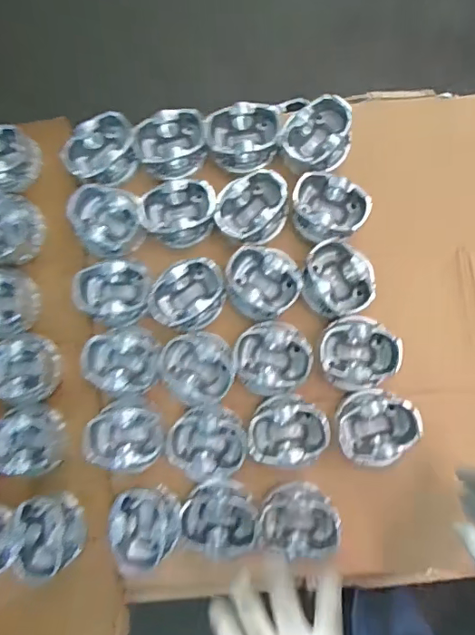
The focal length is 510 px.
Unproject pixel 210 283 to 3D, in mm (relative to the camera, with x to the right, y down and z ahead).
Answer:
(-31, -39, 585)

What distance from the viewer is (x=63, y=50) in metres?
0.795

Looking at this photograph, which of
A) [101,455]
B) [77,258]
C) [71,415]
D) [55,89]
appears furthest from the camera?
[55,89]

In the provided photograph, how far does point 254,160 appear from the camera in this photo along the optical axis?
0.583 metres

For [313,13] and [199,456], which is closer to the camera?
[199,456]

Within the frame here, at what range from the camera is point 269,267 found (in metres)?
0.559

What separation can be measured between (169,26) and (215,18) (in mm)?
93

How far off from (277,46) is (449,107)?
49.4cm

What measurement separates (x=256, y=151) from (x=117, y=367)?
289 millimetres

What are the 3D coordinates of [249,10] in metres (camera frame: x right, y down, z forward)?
(0.023, -0.583, 0.975)

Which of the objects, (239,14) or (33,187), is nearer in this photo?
(33,187)

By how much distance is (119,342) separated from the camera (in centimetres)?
55.5

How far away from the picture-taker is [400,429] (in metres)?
0.547

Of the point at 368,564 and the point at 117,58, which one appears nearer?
the point at 368,564

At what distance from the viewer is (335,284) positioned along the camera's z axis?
22.75 inches

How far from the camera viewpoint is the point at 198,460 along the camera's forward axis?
54.3 cm

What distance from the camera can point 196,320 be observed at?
0.571m

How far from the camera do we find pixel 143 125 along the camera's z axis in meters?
0.573

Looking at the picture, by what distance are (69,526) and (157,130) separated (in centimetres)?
45.3

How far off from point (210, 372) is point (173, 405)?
0.064 metres

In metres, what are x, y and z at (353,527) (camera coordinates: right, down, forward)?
(0.131, 0.238, 0.579)

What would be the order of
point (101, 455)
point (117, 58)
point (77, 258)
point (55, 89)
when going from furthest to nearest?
point (117, 58) > point (55, 89) > point (77, 258) > point (101, 455)

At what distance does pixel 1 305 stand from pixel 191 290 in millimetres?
230
